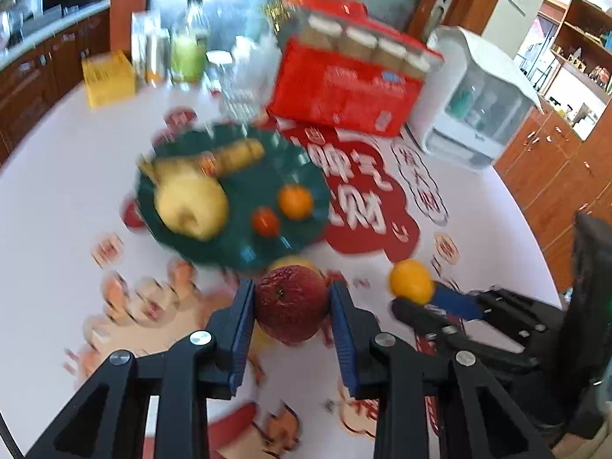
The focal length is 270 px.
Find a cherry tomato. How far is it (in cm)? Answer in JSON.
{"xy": [266, 223], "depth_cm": 29.3}
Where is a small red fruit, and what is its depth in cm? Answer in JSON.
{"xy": [290, 295], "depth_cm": 10.6}
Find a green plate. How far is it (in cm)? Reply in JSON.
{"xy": [239, 247], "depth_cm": 28.7}
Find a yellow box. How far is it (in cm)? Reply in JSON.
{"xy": [108, 75], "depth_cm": 38.0}
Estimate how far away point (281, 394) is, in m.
0.211
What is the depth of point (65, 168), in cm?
29.4
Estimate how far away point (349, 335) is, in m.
0.083
